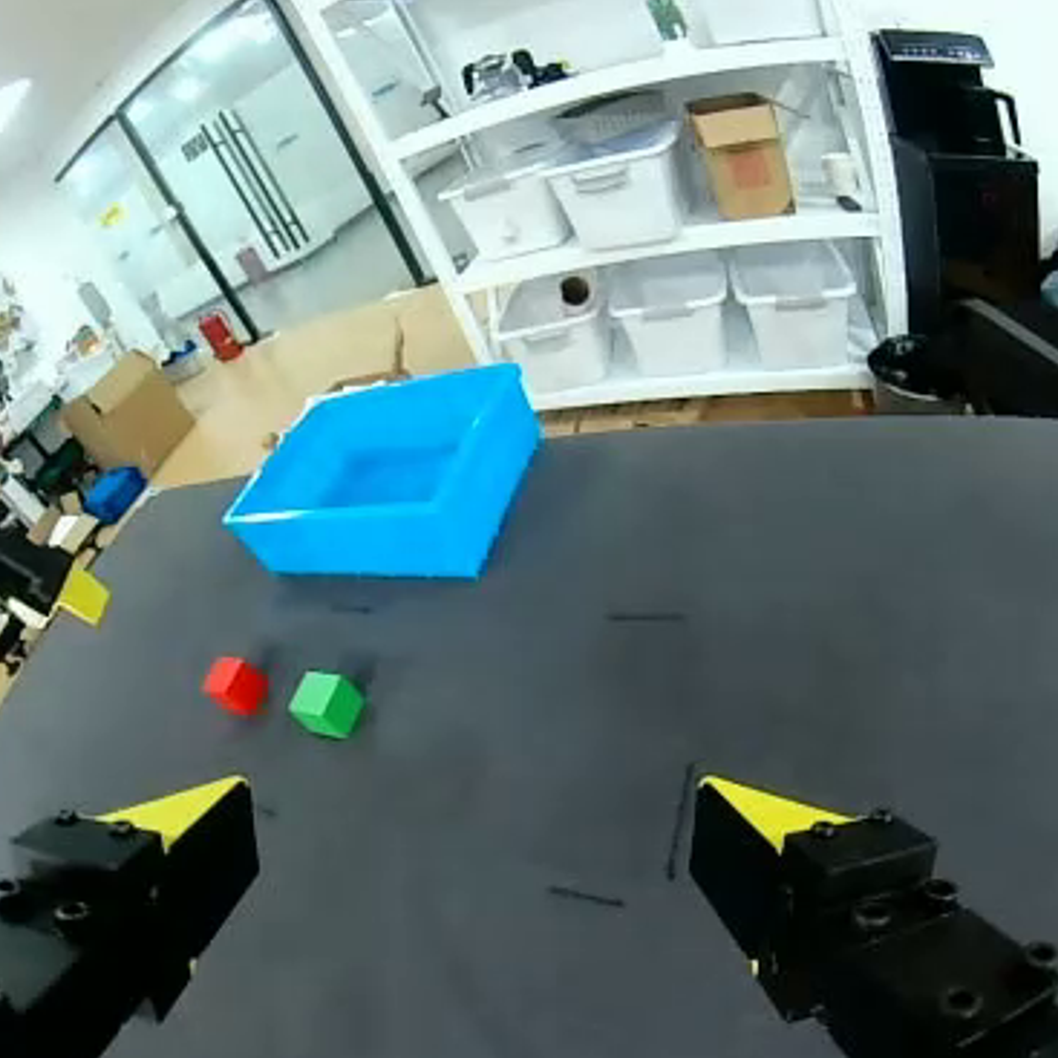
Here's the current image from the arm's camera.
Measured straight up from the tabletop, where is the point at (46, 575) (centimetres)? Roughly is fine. 19cm
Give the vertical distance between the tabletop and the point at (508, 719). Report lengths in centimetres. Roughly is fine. 0cm
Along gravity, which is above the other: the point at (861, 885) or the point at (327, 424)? The point at (861, 885)
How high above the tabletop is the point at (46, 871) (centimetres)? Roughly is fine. 23cm
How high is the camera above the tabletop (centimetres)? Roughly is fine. 28cm
